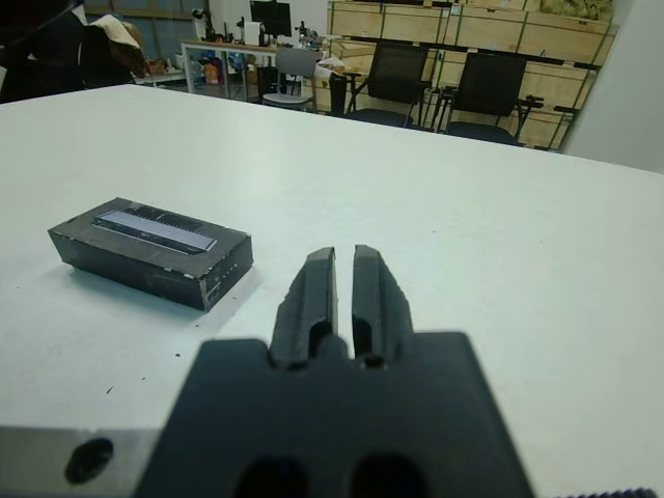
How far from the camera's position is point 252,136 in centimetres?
51.3

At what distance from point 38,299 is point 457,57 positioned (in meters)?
3.120

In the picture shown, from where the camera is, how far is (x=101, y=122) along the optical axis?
19.99 inches

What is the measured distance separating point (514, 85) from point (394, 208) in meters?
2.611

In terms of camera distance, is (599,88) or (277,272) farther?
(599,88)

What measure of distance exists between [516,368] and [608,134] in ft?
9.110

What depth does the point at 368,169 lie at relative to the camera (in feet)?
1.411

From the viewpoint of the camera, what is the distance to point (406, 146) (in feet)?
1.766

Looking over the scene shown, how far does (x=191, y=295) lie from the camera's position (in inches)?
7.45

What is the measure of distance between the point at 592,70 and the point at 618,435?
3117 mm

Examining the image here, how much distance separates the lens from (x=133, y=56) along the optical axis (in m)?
1.974

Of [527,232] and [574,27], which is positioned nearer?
[527,232]

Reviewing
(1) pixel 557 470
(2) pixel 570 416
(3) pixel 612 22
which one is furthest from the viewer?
(3) pixel 612 22

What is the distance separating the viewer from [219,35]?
3592 millimetres

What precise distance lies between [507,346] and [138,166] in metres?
0.428

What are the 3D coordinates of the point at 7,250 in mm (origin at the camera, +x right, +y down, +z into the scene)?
(-250, -12, 222)

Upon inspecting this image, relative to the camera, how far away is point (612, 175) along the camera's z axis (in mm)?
505

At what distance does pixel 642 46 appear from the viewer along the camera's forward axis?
184.3cm

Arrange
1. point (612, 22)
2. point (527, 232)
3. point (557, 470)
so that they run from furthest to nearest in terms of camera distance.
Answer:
point (612, 22), point (527, 232), point (557, 470)

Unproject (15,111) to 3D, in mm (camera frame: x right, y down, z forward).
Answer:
(-604, -286, 538)

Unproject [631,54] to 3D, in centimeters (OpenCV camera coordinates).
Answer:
(189.9, -139.5, 192.8)

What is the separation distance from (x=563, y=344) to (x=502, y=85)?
2.712 metres

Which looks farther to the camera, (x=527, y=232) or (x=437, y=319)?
(x=527, y=232)
